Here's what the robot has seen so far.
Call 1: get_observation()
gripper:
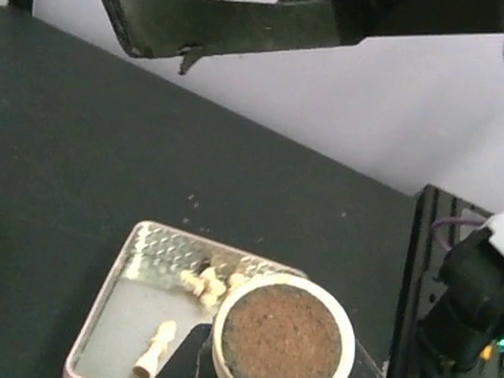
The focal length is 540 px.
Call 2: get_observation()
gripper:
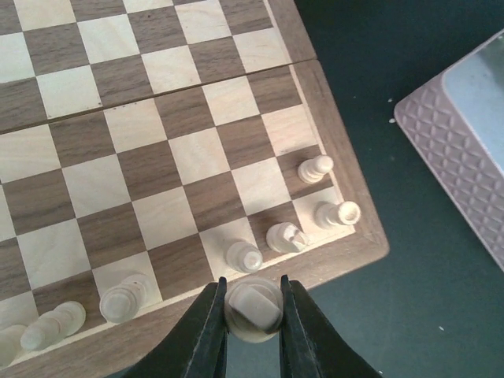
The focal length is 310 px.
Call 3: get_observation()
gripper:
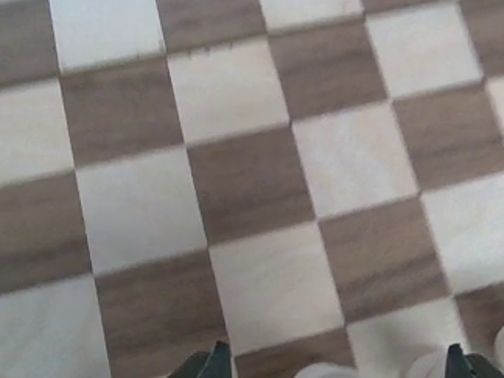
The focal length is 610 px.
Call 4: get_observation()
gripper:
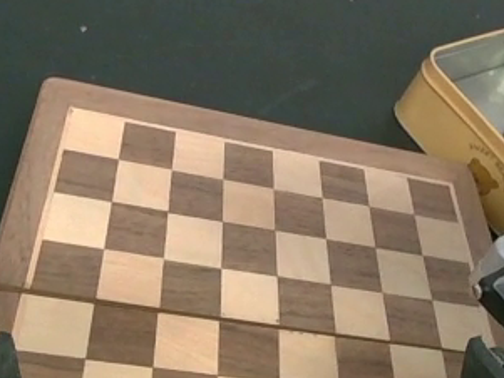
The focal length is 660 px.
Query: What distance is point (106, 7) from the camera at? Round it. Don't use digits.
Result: Forty-eight centimetres.
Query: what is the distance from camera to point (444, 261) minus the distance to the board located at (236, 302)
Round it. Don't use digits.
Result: Six centimetres.
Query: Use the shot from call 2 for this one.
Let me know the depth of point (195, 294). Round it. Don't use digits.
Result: Eighteen centimetres.
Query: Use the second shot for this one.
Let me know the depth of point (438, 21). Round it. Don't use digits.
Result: Twenty-seven centimetres.
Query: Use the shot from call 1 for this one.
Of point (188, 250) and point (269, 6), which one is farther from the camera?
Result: Point (188, 250).
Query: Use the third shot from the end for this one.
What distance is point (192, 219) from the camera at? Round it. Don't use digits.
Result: Eighteen centimetres.
